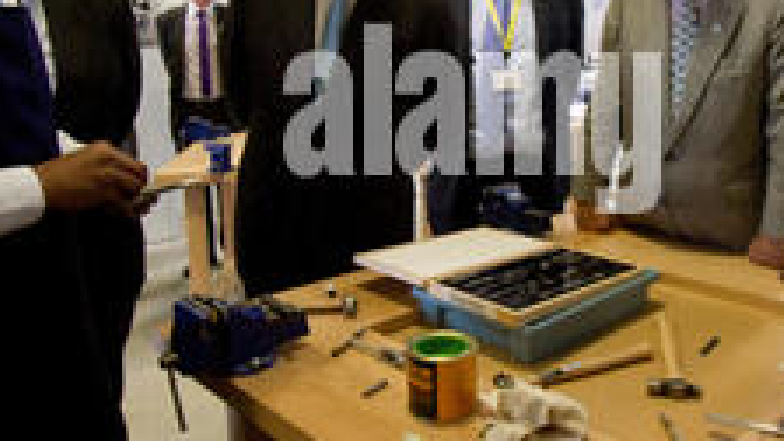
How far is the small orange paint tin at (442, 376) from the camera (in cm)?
87.5
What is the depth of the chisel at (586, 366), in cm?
102.4
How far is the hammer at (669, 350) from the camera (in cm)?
96.5
